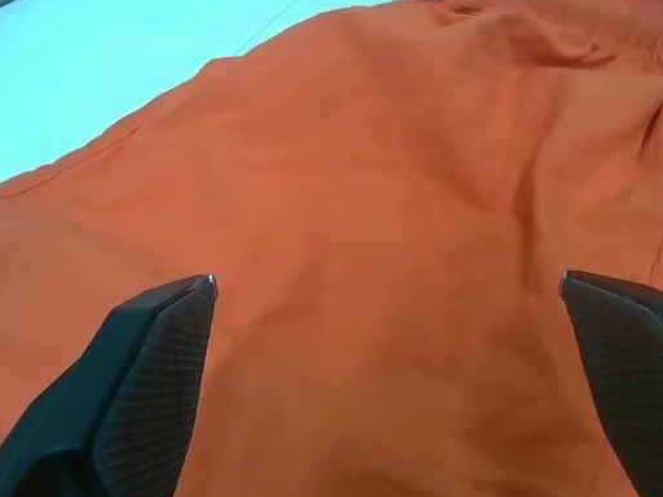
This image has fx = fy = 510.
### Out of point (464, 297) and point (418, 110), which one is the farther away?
point (418, 110)

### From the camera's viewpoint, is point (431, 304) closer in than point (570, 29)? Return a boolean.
true

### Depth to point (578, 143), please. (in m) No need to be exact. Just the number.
0.17

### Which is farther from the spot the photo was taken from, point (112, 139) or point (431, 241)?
point (112, 139)

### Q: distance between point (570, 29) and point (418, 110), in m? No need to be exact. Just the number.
0.08

